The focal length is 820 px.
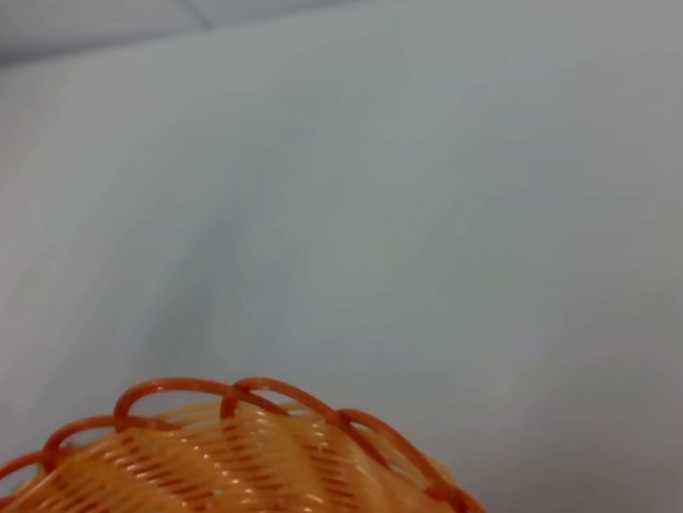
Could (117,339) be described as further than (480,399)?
Yes

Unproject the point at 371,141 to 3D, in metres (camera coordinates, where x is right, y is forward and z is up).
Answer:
(0.015, 0.421, 0.059)

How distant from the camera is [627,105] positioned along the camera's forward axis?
33.9 centimetres

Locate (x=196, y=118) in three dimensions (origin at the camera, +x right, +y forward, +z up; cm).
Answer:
(-9.4, 53.5, 9.0)

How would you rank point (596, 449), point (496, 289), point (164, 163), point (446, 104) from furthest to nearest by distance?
point (164, 163), point (446, 104), point (496, 289), point (596, 449)

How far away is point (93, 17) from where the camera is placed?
646 mm

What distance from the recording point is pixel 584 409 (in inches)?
11.31

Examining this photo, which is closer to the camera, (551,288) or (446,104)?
(551,288)

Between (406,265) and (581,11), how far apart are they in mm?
141

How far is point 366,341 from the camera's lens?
0.359 meters

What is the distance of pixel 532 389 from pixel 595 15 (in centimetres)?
17.7

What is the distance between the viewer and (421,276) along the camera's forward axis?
359 millimetres

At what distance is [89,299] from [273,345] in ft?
0.549

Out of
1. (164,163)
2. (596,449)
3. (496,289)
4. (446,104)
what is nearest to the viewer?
(596,449)

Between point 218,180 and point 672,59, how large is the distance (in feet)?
0.841

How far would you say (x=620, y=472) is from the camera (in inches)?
10.65

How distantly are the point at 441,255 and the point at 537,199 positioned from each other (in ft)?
0.154

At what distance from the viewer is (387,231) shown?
38.4cm

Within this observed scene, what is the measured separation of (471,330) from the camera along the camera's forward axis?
0.330 metres

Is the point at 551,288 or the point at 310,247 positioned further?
the point at 310,247

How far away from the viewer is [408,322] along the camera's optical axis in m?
0.351

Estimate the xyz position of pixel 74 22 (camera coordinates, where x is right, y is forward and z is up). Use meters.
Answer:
(-0.217, 0.667, 0.190)

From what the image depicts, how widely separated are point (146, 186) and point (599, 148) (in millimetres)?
300
